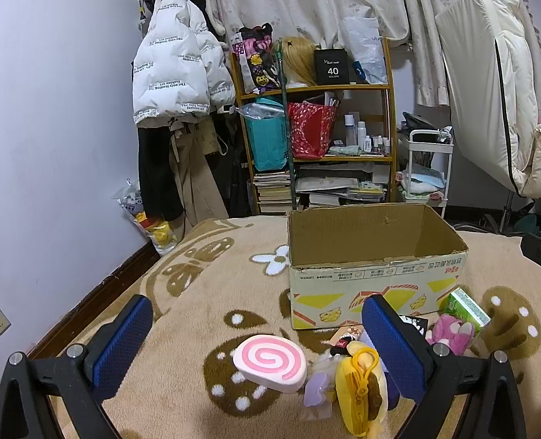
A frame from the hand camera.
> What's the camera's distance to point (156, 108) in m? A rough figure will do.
0.73 m
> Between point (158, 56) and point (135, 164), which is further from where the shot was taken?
point (135, 164)
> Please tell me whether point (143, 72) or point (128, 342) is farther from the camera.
point (143, 72)
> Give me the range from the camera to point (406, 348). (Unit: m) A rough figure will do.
0.07 m
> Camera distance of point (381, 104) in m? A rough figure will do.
1.10 m
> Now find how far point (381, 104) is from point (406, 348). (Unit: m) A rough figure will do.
1.33 m
